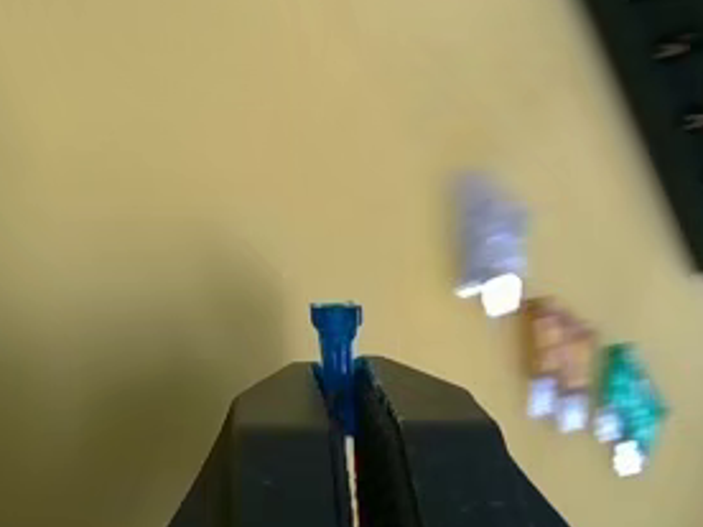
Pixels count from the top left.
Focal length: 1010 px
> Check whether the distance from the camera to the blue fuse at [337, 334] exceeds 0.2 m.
no
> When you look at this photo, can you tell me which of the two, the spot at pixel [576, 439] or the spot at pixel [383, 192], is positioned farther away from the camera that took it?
The spot at pixel [576, 439] is further.
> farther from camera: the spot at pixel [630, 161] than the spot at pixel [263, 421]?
yes
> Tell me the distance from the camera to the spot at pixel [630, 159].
I'd estimate 0.232 m.
